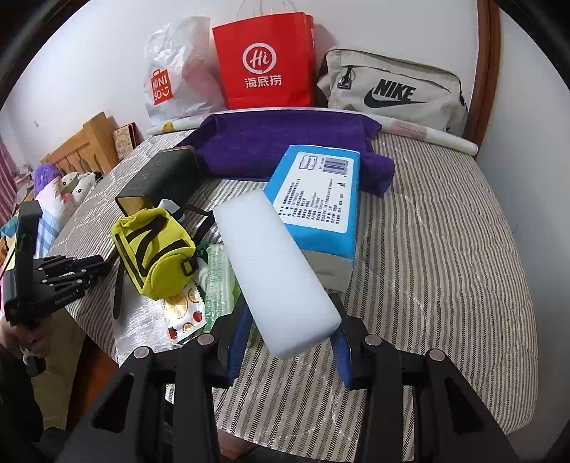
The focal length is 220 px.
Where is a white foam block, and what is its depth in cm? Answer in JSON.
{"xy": [294, 312], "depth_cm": 7.9}
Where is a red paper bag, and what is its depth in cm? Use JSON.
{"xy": [266, 55], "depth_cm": 37.2}
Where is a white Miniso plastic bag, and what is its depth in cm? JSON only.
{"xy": [181, 87], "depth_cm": 40.8}
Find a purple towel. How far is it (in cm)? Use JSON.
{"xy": [244, 145], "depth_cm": 38.1}
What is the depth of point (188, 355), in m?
0.063
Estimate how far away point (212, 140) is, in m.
0.415
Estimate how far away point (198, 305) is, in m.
0.186
